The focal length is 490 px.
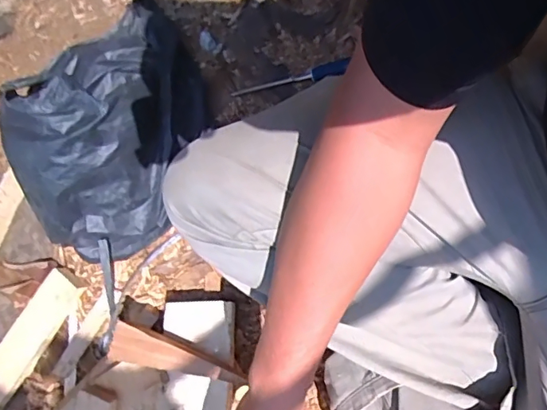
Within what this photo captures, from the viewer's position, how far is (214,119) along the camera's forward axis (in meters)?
0.738

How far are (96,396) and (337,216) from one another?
0.471 meters

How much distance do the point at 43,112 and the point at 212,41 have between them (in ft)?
0.810

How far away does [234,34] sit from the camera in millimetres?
741

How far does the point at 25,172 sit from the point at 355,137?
20.08 inches

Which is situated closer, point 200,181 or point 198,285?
point 200,181

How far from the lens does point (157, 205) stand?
74.1cm

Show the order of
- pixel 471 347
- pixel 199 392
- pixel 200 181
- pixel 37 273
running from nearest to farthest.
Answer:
pixel 200 181, pixel 471 347, pixel 199 392, pixel 37 273

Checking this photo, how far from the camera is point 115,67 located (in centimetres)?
71.5

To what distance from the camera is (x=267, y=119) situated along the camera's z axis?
47.1cm

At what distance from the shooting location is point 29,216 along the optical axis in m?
0.766

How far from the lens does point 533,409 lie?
427mm

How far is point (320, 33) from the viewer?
2.309 ft

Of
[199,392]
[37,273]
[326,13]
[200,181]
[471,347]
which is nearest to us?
[200,181]

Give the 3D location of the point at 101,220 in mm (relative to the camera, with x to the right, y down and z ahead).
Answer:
(-230, 21, 723)

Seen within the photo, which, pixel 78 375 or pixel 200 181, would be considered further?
pixel 78 375

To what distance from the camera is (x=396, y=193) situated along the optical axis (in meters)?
0.367

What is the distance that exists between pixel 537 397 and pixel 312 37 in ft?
1.767

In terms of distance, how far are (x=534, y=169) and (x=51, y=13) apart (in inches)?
28.73

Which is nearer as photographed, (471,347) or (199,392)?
(471,347)

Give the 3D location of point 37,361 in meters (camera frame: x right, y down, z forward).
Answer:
(-0.326, 0.219, 0.763)

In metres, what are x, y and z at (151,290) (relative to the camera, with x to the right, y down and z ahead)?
(-0.170, 0.122, 0.752)

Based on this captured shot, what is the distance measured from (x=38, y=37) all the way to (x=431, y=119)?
0.695m
